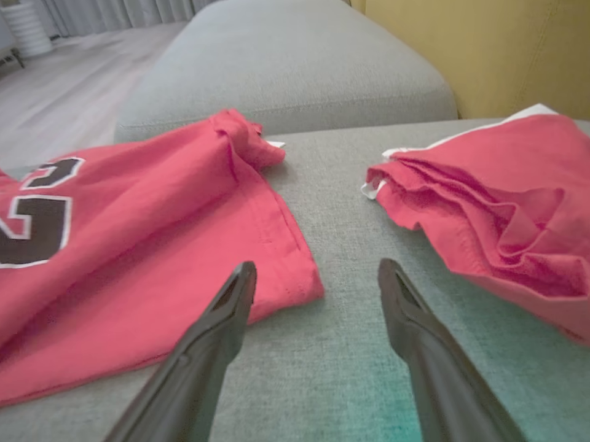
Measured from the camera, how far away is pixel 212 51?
58.2 centimetres

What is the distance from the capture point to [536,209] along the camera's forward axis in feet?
0.338

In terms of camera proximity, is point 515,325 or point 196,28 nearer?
point 515,325

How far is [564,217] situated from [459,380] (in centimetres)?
7.5

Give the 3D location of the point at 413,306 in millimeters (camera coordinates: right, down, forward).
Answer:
(34, 24, 82)

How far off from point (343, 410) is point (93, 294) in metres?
0.128

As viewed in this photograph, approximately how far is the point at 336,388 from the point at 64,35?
4278mm

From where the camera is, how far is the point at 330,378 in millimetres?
114

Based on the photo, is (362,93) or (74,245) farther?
(362,93)

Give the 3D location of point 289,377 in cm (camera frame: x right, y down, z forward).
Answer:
(-0.2, 6.2, 11.5)

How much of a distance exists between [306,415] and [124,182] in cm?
17.8

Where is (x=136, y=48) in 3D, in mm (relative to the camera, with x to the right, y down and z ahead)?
(-1193, -1305, 2417)

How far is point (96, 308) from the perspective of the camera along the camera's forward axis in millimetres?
142

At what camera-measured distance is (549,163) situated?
0.526 ft

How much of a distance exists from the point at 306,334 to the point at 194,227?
90 millimetres

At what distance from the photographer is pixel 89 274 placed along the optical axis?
0.508ft

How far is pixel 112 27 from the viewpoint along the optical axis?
3.136m

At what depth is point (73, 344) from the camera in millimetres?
129

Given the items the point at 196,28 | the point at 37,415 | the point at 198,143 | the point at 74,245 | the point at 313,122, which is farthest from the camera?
the point at 196,28

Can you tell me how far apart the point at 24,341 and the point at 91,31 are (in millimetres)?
4046

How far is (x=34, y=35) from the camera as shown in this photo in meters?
2.510

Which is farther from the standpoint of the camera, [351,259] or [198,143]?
[198,143]

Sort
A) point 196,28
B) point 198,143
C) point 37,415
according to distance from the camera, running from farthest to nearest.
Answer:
point 196,28 > point 198,143 > point 37,415
